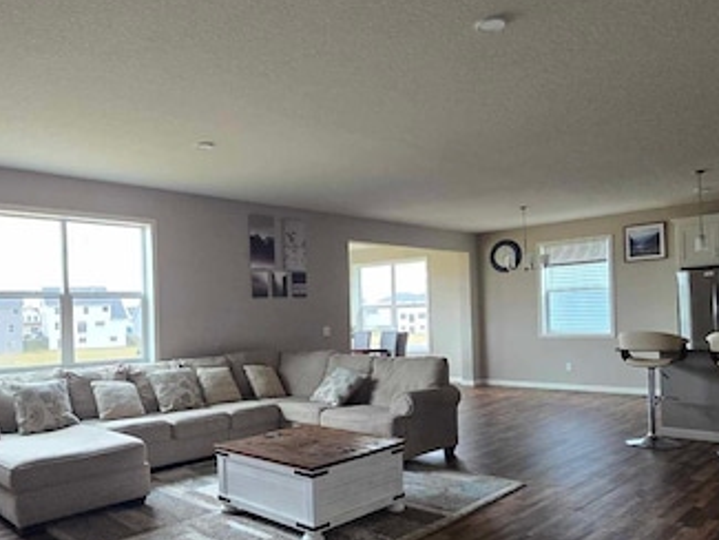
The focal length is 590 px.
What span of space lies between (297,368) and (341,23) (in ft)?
13.5

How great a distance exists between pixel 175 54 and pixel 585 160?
4.20 metres

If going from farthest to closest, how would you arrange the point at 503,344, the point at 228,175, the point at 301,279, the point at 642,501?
the point at 503,344
the point at 301,279
the point at 228,175
the point at 642,501

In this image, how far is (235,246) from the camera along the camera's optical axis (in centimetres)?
670

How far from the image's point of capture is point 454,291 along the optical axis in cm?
1083

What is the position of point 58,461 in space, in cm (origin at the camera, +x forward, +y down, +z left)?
(332, 121, 190)

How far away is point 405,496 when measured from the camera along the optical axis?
414cm

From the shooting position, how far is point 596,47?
3.44 metres

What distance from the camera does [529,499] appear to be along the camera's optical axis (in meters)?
4.18

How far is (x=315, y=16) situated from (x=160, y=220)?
3690 mm

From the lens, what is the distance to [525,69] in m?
3.65

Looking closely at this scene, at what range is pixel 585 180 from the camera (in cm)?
692

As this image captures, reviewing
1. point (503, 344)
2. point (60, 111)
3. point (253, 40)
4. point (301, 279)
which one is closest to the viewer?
point (253, 40)

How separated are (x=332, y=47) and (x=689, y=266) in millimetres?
6992

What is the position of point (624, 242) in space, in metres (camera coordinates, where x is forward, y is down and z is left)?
(9.56, -0.33, -3.71)

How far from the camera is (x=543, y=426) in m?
6.87

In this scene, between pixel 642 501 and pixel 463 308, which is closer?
pixel 642 501

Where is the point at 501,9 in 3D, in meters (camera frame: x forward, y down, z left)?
(2.92, -1.14, -0.59)

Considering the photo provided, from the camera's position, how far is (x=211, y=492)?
4.10 metres

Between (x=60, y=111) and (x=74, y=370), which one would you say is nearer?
(x=60, y=111)

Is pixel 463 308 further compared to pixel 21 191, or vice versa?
pixel 463 308

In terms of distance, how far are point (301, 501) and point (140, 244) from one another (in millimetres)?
3556

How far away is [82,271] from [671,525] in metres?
4.96
